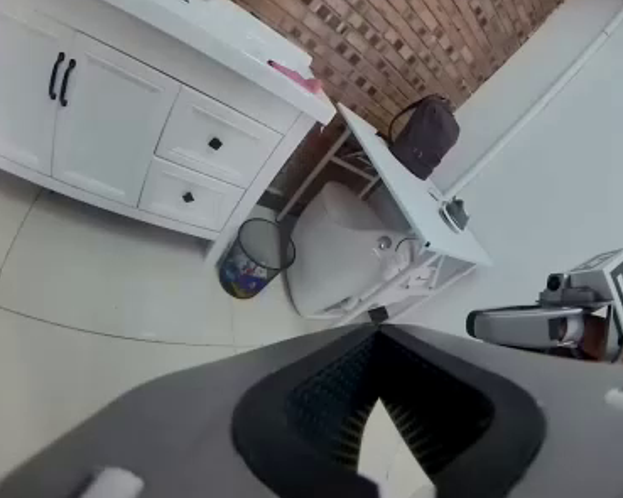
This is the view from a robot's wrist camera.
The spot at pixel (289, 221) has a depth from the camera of 152 cm.
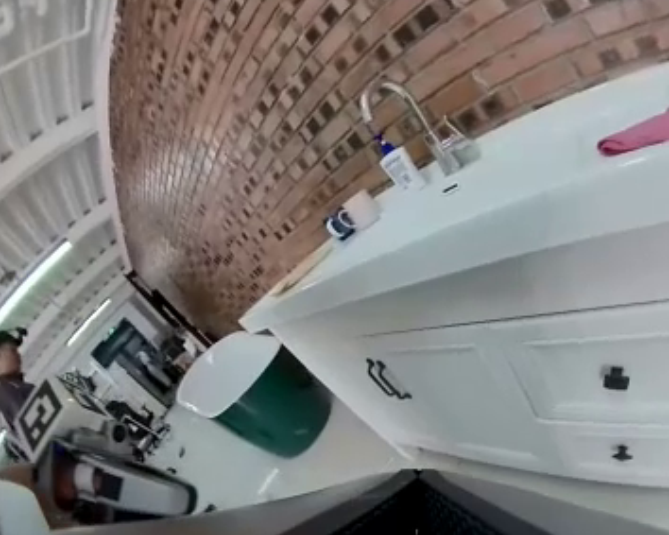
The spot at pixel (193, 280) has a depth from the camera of 299 cm.
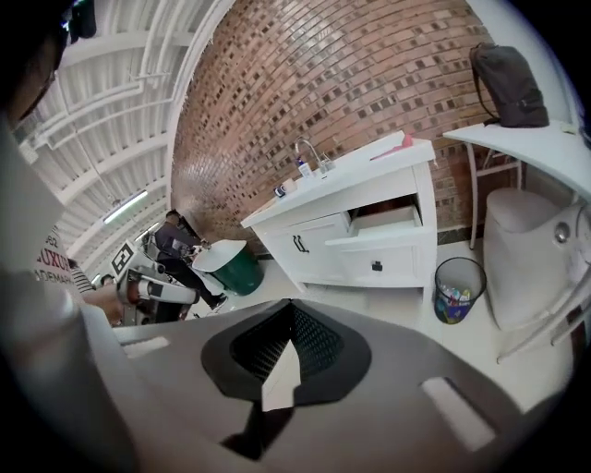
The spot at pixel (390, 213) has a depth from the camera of 47 cm.
